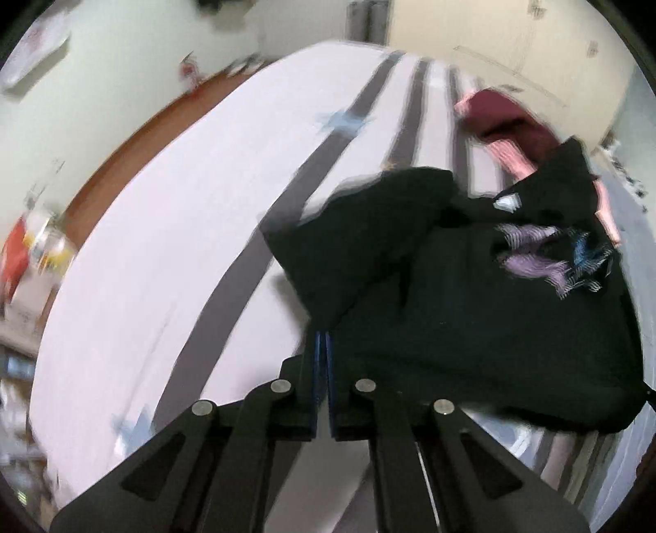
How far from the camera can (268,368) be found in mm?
201

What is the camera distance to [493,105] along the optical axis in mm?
330

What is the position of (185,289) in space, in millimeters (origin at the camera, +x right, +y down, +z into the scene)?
(-142, 23, 237)

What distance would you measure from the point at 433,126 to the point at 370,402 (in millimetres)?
481

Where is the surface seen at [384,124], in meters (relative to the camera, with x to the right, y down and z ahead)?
(0.112, -0.249, 0.376)

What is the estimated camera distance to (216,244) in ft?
0.86

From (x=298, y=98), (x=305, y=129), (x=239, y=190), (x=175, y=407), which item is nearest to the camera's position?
(x=175, y=407)

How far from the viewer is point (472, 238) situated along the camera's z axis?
23.4 centimetres

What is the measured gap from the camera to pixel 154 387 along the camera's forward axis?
187 mm

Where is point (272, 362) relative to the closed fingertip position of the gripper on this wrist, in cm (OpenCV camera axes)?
(-4.1, 4.7, 7.3)

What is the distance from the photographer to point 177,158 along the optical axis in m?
0.35

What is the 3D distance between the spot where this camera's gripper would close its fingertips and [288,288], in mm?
111

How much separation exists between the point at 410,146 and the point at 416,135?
0.05 meters

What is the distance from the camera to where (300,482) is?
152 millimetres

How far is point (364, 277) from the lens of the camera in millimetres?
202

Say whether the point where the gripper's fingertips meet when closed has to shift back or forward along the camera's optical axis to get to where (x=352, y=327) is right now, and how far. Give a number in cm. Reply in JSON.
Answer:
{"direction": "forward", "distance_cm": 7.2}

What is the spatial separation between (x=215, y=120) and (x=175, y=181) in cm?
17.9

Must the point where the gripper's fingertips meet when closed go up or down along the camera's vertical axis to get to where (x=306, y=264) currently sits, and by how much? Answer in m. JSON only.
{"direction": "up", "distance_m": 0.037}

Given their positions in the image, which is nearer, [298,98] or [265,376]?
[265,376]

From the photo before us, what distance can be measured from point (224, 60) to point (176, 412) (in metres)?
2.35

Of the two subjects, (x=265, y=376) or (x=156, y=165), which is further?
(x=156, y=165)

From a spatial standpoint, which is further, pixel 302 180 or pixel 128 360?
pixel 302 180

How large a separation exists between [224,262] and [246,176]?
13.3 cm

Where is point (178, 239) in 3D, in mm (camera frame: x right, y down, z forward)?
(-170, -34, 267)

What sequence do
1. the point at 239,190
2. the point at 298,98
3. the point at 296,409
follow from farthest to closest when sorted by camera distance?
the point at 298,98 → the point at 239,190 → the point at 296,409

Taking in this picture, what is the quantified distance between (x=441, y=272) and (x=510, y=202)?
189 millimetres

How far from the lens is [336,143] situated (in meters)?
0.34
